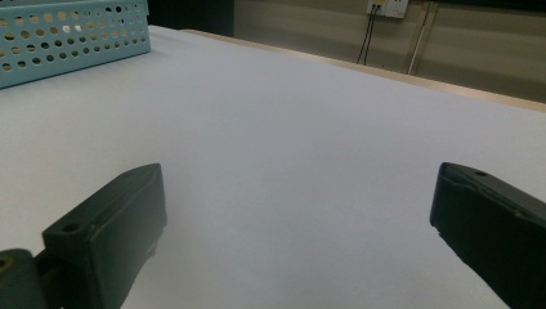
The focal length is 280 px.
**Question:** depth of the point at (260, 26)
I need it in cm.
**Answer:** 160.7 centimetres

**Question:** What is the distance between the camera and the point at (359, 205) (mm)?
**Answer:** 196 millimetres

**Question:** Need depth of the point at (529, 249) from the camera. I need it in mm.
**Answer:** 62 millimetres

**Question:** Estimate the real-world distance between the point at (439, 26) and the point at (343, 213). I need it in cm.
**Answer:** 137.3 centimetres

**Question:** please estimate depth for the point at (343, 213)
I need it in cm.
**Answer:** 19.0 centimetres

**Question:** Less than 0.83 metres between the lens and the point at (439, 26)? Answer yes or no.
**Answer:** No

